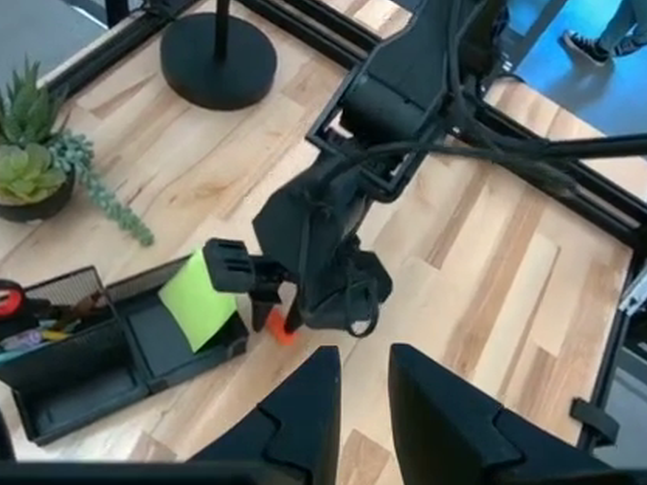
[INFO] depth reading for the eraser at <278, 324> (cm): 53.9
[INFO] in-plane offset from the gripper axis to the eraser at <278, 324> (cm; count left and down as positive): (+5.8, +17.1)
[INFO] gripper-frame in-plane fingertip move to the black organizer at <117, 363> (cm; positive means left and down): (+20.8, +18.2)
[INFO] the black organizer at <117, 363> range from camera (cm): 48.2
